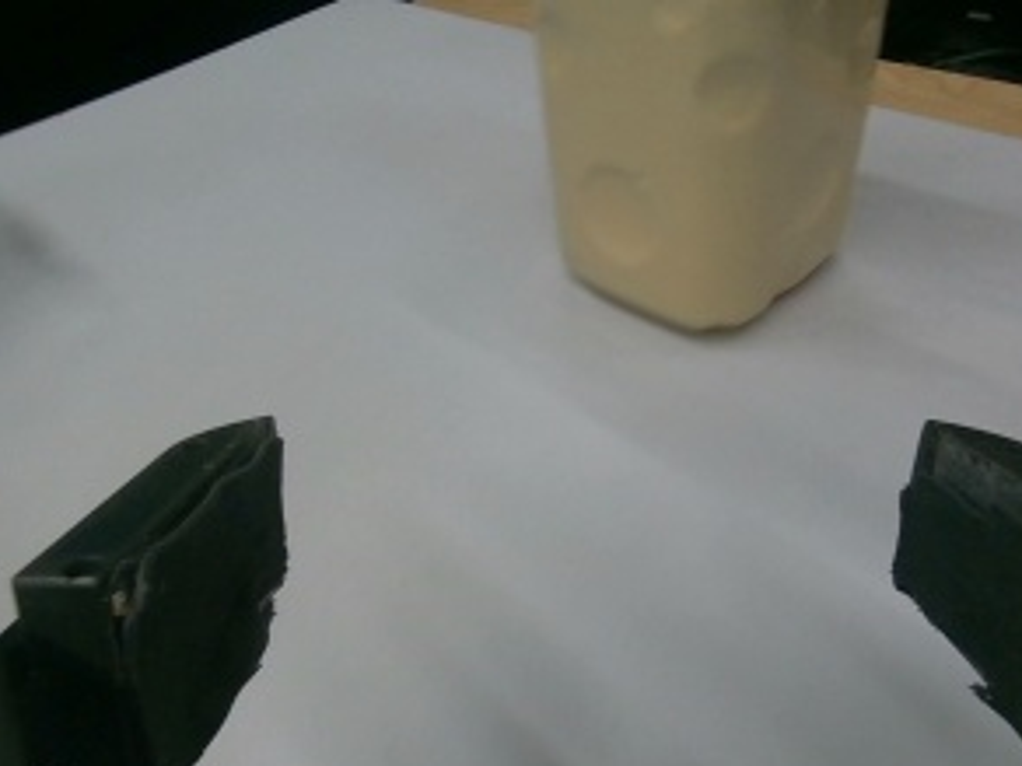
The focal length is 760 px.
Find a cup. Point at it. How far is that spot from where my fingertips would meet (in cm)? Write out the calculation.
Where the fingertips would meet: pixel (573, 463), depth ~ 11.2 cm
Cup: pixel (708, 148), depth ~ 20.2 cm
Forward = object depth - fingertip depth = 20.2 - 11.2 = 9.0 cm
Right of the fingertips ~ 4.3 cm
Down from the fingertips ~ -7.9 cm
Total distance = sqrt(forward**2 + right**2 + down**2) = sqrt(9.0**2 + 4.3**2 + (-7.9)**2) = 12.7 cm
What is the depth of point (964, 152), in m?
0.31
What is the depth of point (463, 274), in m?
0.30
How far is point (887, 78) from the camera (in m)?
0.41
